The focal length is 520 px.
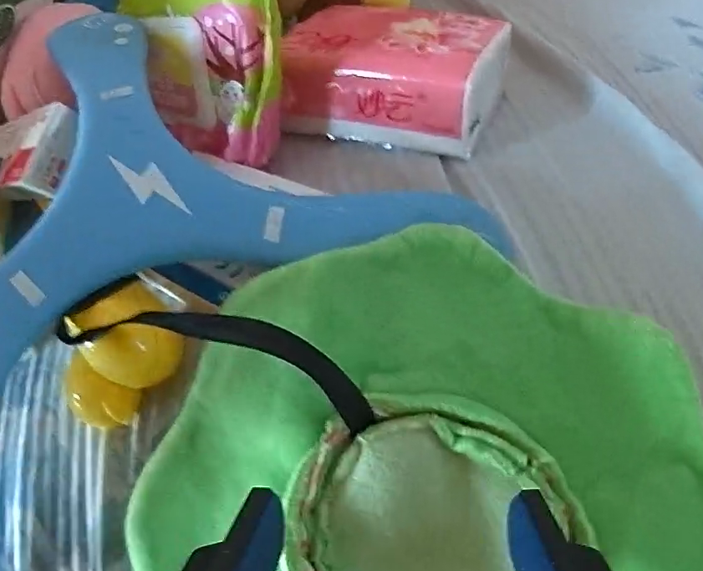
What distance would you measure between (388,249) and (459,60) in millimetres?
109

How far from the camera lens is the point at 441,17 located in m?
0.258

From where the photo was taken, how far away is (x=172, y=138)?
0.196 meters

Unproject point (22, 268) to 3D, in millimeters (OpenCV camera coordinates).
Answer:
(-116, -10, 155)

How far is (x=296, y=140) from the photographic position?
279 mm

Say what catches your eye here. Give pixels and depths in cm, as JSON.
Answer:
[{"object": "green hat", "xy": [573, 397], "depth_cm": 15.9}]

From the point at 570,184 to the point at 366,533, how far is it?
0.186 meters

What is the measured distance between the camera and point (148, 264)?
0.176 m

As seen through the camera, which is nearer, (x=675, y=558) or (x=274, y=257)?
(x=675, y=558)

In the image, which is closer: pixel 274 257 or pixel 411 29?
pixel 274 257

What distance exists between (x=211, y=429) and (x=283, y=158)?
0.514ft

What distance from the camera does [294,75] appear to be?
24.9 centimetres

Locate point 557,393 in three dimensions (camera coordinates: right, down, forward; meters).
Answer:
(0.069, 0.035, 0.160)

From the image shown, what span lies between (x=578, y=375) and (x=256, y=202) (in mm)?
133

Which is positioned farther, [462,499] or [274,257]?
[274,257]

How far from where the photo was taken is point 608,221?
215 mm

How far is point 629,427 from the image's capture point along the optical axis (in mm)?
151

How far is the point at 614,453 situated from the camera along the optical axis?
0.148 meters
